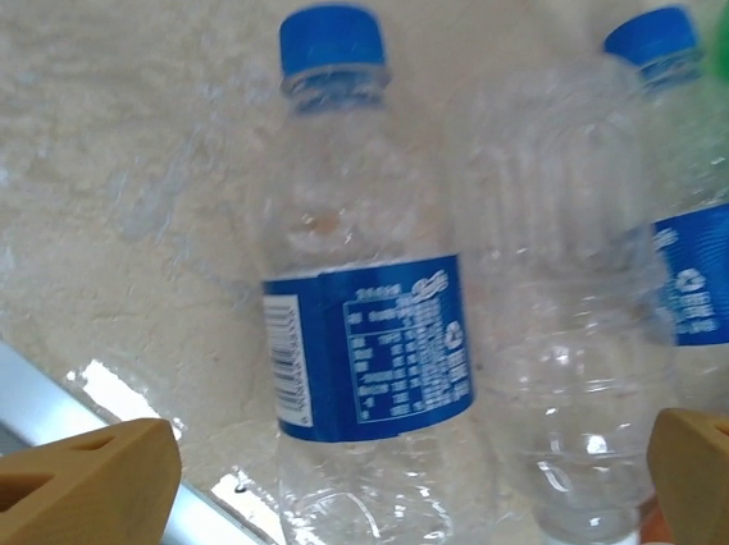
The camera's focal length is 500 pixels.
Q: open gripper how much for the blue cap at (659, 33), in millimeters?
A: Around 17 millimeters across.
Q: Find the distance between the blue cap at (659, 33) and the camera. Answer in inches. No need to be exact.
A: Roughly 7 inches from the viewpoint.
